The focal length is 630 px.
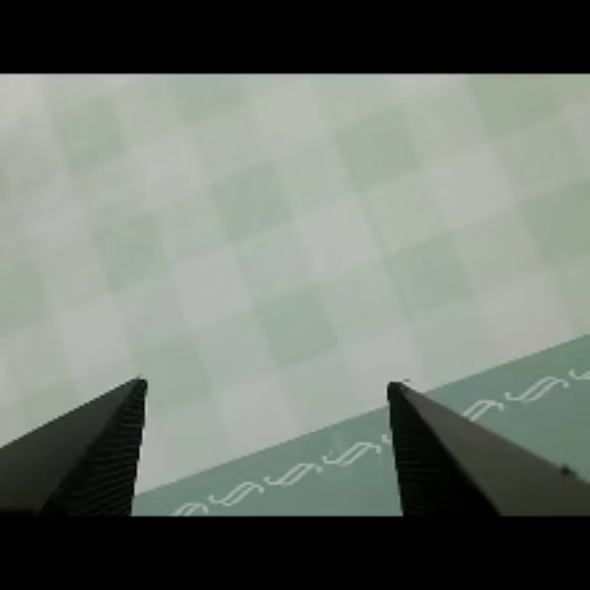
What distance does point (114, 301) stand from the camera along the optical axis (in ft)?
1.23

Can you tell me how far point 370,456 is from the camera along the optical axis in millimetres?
346

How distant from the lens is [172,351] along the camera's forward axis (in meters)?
0.37

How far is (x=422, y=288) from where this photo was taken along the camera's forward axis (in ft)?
1.14

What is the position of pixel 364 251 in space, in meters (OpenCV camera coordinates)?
(0.050, -0.030, 0.353)

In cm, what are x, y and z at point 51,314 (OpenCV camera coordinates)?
(-13.4, 0.6, 38.1)

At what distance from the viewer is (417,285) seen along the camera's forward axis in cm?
34.8

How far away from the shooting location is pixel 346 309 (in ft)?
1.16

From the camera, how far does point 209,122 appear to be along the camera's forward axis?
374mm

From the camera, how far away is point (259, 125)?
36.9 centimetres

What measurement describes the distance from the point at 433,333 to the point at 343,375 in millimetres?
54

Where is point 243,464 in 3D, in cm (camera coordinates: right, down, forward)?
(-1.8, 9.0, 35.7)

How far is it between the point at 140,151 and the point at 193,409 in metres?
0.16

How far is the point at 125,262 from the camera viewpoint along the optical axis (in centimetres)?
37.6

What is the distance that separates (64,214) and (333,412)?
0.655 ft

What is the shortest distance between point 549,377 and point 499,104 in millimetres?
152

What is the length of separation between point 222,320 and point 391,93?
6.32 inches

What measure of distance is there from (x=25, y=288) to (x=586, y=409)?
32.6 centimetres
